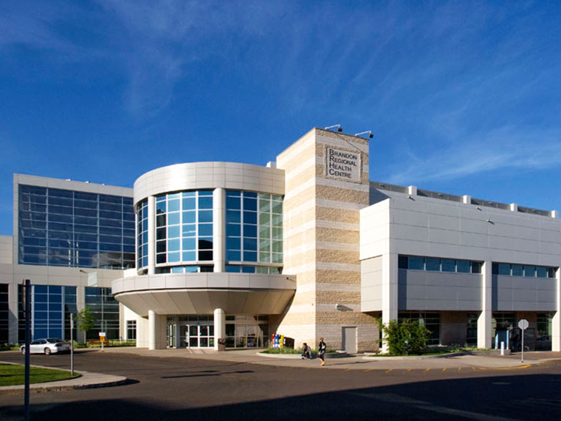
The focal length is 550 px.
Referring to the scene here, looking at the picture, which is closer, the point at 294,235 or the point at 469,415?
the point at 469,415

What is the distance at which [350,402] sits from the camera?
14600 millimetres

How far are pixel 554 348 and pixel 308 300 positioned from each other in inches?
800

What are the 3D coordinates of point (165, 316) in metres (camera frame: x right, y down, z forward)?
(-9.35, 8.63, 44.72)

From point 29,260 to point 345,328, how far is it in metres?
36.7

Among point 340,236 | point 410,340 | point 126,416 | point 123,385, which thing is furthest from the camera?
point 340,236

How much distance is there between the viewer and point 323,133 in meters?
38.9

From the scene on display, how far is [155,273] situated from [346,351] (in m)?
16.2

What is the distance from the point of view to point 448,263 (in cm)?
3807

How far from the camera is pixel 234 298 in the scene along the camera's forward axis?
133ft

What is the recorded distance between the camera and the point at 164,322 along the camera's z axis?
44344mm

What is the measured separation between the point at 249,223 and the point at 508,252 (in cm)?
1946

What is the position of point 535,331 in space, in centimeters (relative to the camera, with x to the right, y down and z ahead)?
(2067, 978, 4446)

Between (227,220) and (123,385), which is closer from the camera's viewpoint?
(123,385)

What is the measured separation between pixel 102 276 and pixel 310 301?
29.6m

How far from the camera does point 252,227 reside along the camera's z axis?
4238 centimetres

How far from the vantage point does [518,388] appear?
17966mm

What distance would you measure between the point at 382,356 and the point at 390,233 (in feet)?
25.5

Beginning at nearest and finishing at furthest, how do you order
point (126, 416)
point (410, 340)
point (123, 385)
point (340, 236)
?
point (126, 416), point (123, 385), point (410, 340), point (340, 236)

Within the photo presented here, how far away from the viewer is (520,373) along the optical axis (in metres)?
24.0

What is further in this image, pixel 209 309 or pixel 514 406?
pixel 209 309

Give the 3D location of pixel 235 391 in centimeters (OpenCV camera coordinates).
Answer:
(-139, 562, 1709)

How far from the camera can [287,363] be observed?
28.9 meters
